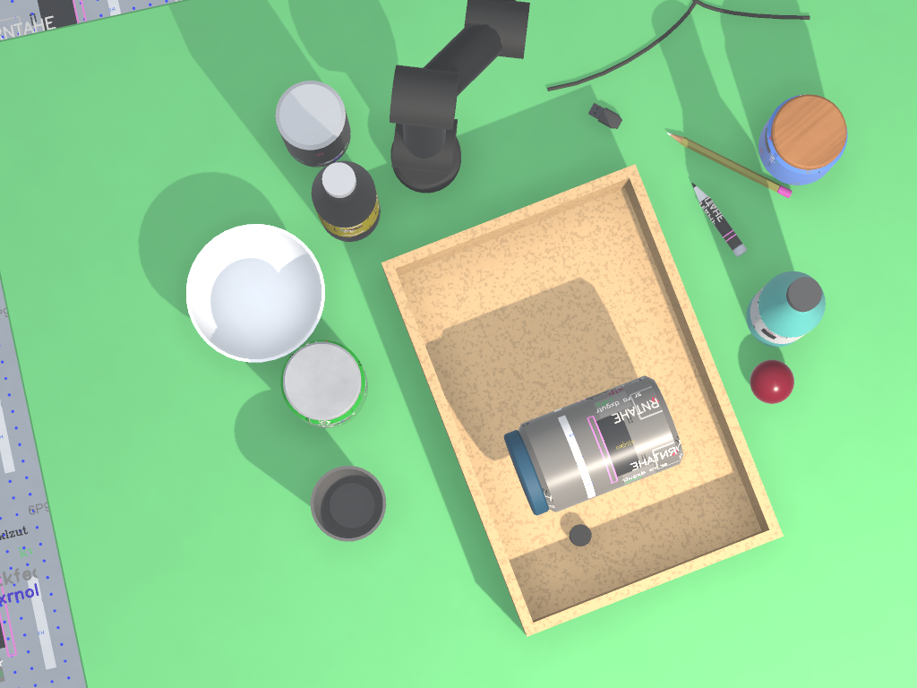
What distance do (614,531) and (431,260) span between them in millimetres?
318

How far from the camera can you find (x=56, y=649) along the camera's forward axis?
11.160 ft

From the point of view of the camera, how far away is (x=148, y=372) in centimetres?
271.7

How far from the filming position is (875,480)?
2.706 m

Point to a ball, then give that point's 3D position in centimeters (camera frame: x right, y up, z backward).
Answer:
(772, 382), at (30.1, -3.7, -267.1)

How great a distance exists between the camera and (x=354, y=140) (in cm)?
273.4

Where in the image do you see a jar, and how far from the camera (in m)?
(595,446), 2.579 m

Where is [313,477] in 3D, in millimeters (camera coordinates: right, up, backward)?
(-141, -130, -2708)

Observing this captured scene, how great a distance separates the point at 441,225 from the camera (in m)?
2.727

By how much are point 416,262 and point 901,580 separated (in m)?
0.562

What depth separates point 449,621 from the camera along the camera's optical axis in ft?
8.848

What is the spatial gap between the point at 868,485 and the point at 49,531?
1.148 metres

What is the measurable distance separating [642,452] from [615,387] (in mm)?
73

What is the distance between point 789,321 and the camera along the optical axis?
8.374ft

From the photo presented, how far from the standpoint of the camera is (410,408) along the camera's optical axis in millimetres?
2713

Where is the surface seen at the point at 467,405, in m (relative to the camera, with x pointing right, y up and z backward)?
(0.009, -0.060, -2.710)
